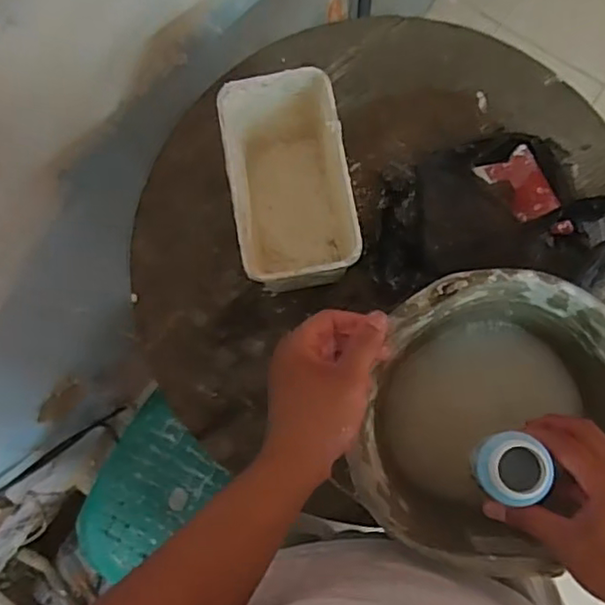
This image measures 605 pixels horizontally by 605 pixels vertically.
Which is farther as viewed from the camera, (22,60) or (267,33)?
(267,33)

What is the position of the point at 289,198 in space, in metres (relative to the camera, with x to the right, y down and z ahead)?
(-0.014, -0.117, 0.689)

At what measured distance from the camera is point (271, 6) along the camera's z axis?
85.9 centimetres

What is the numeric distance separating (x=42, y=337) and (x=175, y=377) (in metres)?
0.30

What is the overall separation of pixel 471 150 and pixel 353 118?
0.478ft

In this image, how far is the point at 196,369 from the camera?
67.2 cm

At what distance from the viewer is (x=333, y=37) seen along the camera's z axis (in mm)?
731

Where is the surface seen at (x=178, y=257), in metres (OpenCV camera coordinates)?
(-0.138, -0.051, 0.680)

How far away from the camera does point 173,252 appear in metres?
0.68

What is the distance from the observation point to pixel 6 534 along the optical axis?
1.24m

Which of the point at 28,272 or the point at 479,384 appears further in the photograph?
the point at 28,272

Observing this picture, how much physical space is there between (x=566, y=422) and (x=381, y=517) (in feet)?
0.55

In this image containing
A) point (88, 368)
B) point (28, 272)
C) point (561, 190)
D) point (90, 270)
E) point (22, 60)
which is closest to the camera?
point (22, 60)

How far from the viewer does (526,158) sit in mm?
648

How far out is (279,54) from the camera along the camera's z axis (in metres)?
0.73

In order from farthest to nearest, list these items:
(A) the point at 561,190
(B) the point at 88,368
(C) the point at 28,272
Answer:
(B) the point at 88,368, (C) the point at 28,272, (A) the point at 561,190

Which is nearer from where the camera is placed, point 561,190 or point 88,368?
point 561,190

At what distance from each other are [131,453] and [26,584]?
757 millimetres

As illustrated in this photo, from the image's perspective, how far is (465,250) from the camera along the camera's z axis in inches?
25.05

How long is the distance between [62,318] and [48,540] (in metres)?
0.80

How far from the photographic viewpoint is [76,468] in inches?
50.92

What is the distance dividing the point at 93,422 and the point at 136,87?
0.73 metres

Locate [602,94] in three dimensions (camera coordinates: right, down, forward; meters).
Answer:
(0.751, -0.519, 1.524)
